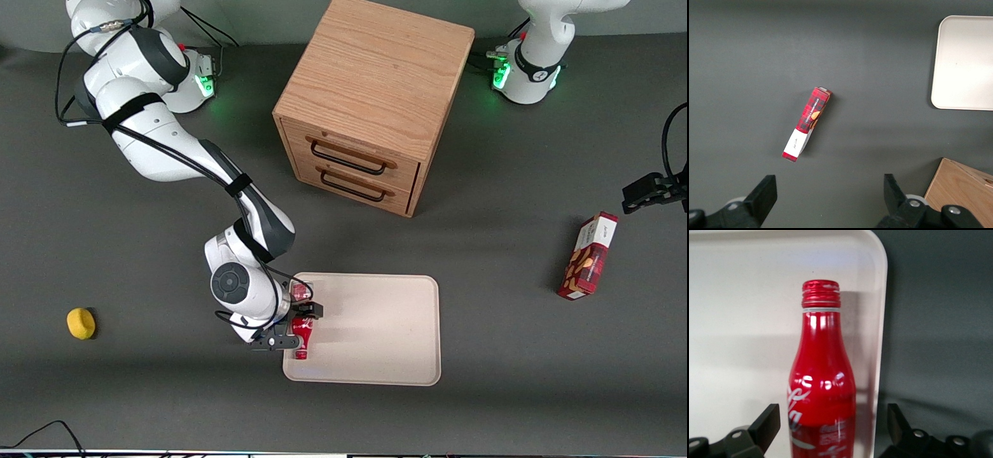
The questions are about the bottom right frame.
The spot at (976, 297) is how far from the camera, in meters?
0.147m
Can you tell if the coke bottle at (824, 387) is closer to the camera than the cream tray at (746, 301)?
yep
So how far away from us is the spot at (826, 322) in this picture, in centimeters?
13.0cm
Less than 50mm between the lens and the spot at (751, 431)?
nope
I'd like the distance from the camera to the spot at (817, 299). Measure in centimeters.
12.7cm
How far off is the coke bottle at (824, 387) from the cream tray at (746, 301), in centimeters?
12.1cm
